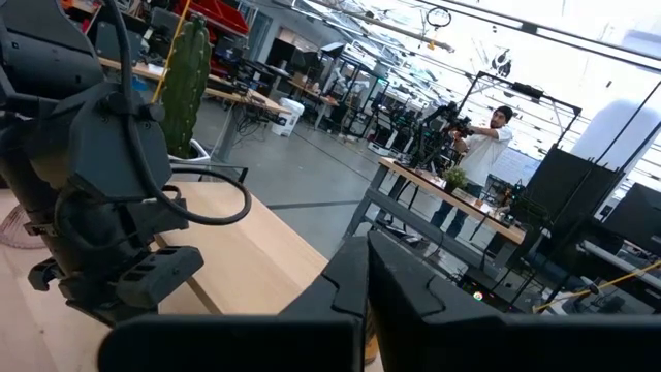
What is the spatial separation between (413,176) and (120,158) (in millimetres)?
2485

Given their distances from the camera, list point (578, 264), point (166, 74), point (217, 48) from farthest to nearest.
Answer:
1. point (217, 48)
2. point (578, 264)
3. point (166, 74)

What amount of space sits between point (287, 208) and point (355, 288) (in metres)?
3.082

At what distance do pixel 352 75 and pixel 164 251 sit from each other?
565.7 cm

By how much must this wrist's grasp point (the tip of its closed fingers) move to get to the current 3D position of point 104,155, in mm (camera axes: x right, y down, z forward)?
(-152, -39, 96)

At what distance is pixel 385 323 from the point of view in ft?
0.263

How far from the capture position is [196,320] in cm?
3.5

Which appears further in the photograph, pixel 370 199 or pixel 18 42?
pixel 370 199

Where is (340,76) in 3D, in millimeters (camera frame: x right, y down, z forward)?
(136, -1902, 5712)

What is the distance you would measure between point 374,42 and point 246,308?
5626 millimetres

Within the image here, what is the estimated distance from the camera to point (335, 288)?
2.62 inches

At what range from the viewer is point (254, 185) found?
324.0 centimetres

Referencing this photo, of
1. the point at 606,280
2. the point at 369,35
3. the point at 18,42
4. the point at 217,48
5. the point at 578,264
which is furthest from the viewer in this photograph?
the point at 369,35

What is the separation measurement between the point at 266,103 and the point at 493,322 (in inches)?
123.54

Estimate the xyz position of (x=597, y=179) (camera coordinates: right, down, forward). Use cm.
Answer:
(216.4, -7.0, 268.8)

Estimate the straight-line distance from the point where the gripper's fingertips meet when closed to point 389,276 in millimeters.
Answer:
34

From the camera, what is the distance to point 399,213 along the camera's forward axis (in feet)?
8.948

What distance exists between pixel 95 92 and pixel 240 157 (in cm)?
367.2

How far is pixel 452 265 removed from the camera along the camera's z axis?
278.5cm

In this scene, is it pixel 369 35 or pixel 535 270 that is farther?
pixel 369 35

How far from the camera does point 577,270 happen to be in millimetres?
2596

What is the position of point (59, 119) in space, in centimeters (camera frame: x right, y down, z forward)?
(-17.0, -4.3, 20.5)

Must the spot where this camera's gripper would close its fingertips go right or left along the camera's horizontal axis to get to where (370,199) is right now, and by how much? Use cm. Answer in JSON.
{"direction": "right", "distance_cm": 31.7}

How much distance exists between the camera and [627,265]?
215.4 centimetres

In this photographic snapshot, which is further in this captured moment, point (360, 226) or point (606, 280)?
point (360, 226)

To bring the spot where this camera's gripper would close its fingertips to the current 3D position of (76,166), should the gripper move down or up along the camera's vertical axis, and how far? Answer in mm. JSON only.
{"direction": "up", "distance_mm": 31}

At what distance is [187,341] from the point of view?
35 mm
